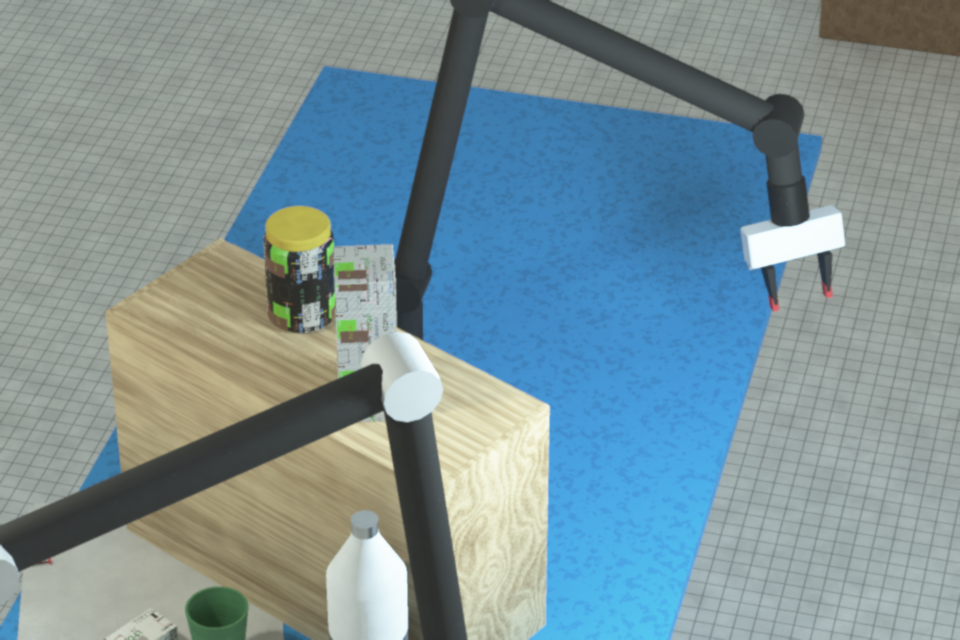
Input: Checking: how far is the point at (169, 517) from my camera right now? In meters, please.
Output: It's 3.53 m away.
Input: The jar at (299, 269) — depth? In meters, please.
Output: 3.32 m or so.
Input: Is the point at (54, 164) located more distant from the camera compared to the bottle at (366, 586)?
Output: yep
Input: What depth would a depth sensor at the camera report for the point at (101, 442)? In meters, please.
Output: Looks like 4.93 m.
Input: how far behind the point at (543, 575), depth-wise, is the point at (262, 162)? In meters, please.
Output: 2.19 m more distance.
